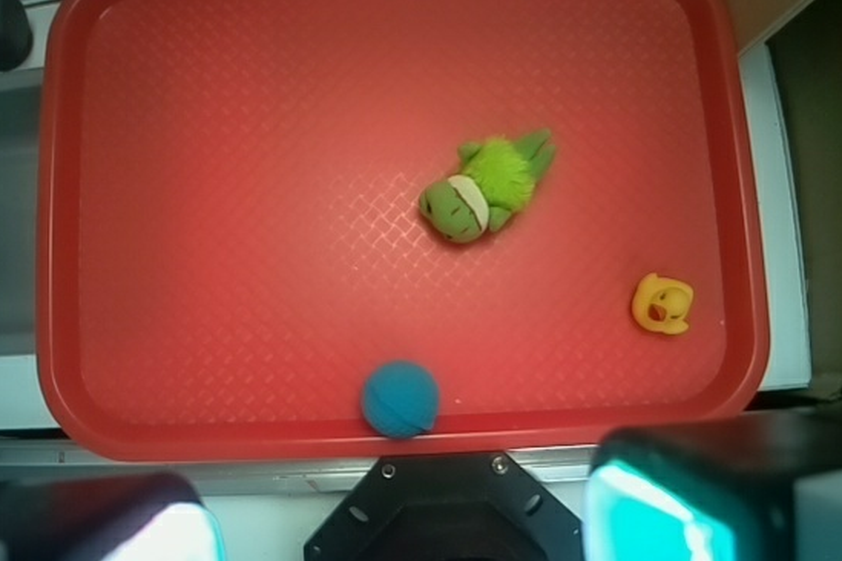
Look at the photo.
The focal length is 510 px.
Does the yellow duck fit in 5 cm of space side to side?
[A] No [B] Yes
B
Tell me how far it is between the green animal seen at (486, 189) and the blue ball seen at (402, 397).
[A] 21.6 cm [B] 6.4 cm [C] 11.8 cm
C
